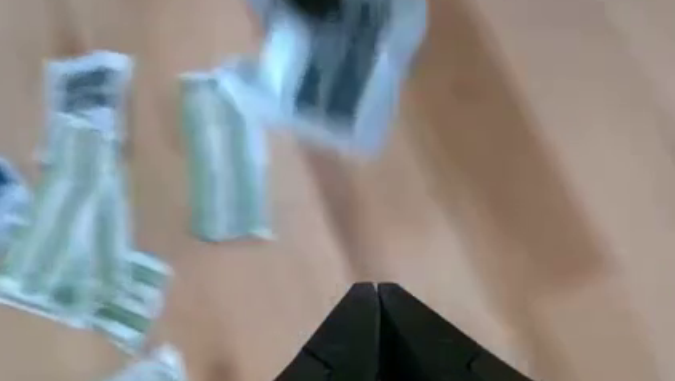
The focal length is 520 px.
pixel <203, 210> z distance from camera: 22.3 centimeters
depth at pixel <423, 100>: 21.2 centimeters
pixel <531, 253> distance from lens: 18.6 centimeters
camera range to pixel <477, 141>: 20.2 centimeters
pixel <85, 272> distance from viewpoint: 23.0 centimeters
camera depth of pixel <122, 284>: 22.4 centimeters
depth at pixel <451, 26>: 21.7 centimeters
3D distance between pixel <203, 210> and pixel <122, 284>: 4.9 centimeters
